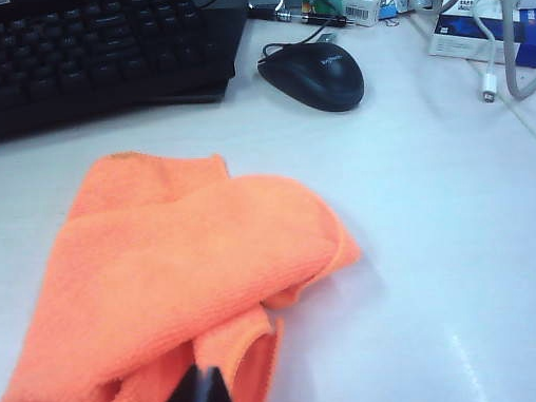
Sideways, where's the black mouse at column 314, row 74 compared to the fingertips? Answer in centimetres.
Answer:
Right: 5.9 cm.
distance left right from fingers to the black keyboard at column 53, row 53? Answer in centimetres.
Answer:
Left: 16.0 cm.
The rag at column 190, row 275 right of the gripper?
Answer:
No.
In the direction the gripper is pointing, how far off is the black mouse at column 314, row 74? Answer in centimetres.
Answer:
Roughly 32.1 cm.
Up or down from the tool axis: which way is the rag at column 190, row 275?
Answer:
Down.
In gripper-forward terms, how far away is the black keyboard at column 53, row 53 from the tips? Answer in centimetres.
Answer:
Roughly 33.9 cm.
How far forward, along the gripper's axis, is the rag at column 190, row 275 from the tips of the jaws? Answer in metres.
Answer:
Roughly 0.110 m.
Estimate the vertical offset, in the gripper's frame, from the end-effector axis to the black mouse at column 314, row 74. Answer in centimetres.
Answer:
Down: 3.5 cm.
